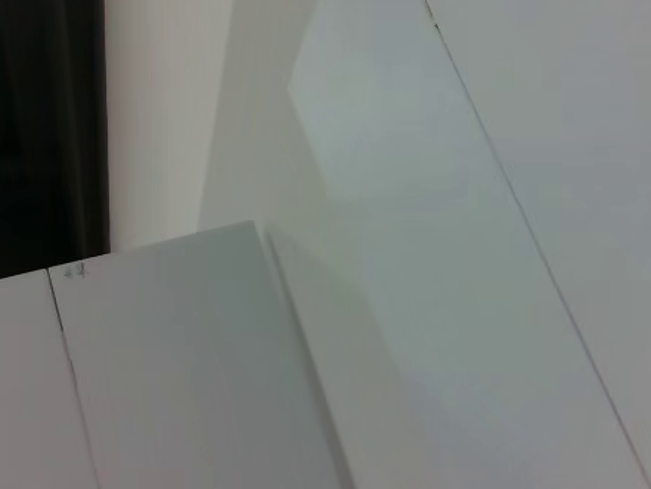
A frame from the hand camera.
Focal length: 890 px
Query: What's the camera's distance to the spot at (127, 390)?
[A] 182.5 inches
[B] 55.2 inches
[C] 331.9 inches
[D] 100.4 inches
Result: B
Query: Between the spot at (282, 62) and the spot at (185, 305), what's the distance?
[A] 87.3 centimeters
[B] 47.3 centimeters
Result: B
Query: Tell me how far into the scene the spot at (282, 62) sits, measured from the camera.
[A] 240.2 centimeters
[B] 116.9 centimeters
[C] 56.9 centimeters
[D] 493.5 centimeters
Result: B
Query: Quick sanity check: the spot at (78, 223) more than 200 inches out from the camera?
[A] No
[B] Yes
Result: A
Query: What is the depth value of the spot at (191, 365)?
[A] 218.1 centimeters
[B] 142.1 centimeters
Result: B
